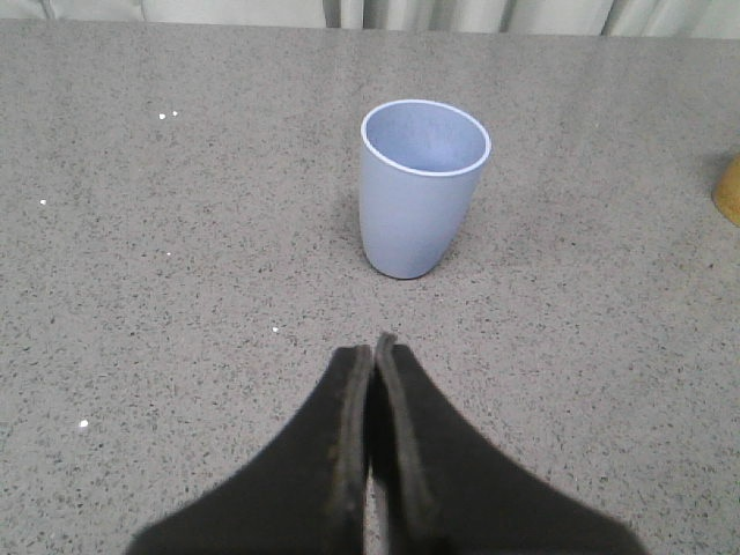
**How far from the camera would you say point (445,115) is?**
14.4 inches

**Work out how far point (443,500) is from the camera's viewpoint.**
2.6 inches

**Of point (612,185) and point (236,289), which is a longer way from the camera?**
point (612,185)

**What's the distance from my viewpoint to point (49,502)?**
10.8 inches

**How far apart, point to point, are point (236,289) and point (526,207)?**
9.6 inches

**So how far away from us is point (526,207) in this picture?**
18.5 inches

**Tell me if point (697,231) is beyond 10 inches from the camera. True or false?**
true

